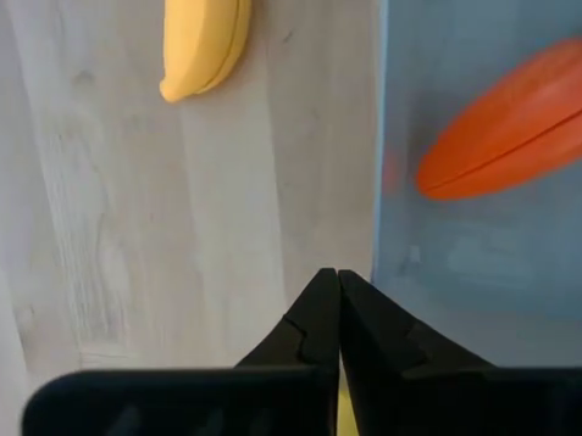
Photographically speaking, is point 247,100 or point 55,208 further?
point 55,208

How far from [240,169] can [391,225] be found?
75mm

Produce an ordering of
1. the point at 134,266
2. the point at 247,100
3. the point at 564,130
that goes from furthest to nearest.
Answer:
the point at 134,266 > the point at 247,100 > the point at 564,130

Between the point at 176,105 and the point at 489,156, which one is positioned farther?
the point at 176,105

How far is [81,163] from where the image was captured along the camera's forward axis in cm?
21.6

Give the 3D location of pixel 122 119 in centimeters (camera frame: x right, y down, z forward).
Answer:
(-8.5, -5.0, 20.3)

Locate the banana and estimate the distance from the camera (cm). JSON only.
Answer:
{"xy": [205, 44], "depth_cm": 15.7}

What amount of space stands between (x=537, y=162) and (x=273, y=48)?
114 mm

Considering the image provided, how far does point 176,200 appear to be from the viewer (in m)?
0.20

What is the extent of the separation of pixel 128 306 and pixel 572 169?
0.23 metres

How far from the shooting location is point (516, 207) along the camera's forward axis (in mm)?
155

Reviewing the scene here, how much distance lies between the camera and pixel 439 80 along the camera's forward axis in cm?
15.5

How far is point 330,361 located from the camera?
0.199 ft

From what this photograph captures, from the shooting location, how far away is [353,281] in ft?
0.31

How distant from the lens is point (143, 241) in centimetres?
21.5

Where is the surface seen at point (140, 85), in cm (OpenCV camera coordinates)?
(-7.3, -6.5, 19.6)

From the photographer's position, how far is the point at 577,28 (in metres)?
0.14

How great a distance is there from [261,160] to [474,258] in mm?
104
